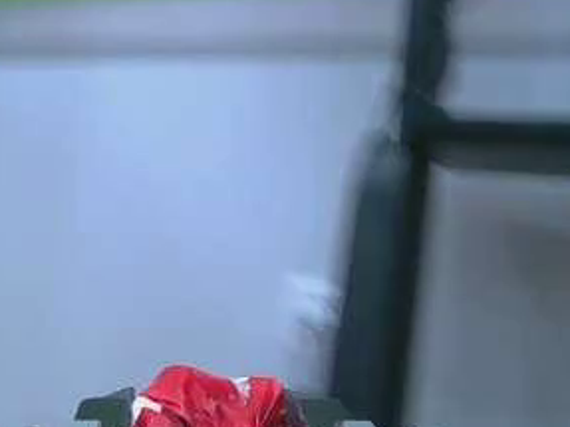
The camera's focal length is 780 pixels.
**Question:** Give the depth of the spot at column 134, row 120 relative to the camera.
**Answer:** 991 mm.

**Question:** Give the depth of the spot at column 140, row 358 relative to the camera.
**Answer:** 978 mm.

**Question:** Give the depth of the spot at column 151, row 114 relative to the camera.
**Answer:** 982 mm.

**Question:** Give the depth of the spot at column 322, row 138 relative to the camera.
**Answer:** 913 mm.

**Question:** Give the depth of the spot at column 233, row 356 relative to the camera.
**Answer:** 938 mm.

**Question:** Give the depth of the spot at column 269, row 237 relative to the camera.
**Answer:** 929 mm.

